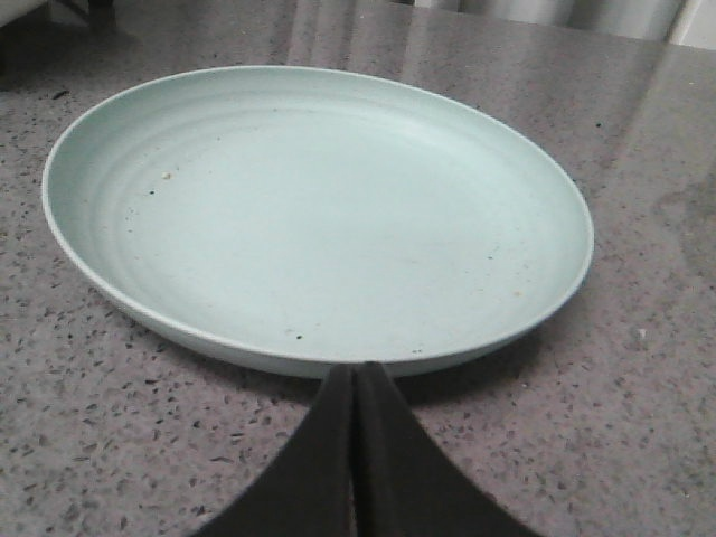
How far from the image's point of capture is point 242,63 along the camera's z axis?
361mm

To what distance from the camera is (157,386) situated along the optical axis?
0.513 ft

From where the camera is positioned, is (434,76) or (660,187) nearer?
(660,187)

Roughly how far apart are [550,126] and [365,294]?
0.21 meters

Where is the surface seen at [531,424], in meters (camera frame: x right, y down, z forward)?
(0.050, 0.050, 0.163)

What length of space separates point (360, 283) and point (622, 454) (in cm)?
9.8

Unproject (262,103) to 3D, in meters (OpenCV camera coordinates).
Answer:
(-0.052, -0.080, 0.285)

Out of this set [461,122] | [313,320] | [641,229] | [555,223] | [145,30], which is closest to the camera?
[313,320]

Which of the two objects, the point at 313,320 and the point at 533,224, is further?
the point at 533,224

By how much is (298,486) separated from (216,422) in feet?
0.28

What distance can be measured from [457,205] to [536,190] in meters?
0.04

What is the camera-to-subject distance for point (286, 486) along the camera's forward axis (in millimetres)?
71

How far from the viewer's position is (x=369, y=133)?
0.953 ft

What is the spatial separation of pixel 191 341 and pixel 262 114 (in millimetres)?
168

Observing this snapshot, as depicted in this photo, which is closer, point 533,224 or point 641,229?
point 533,224

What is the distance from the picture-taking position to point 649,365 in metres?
0.19

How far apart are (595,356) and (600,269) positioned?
0.177 ft

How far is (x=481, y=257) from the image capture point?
22.1 centimetres

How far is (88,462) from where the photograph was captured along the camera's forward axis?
136mm

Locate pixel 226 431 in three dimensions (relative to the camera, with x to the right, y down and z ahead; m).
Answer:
(-0.037, 0.047, 0.148)

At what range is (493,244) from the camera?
22.8 cm

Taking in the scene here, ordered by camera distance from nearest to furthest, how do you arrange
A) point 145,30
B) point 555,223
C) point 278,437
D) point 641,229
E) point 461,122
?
point 278,437, point 555,223, point 641,229, point 461,122, point 145,30

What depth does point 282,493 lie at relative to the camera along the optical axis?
7.0 centimetres
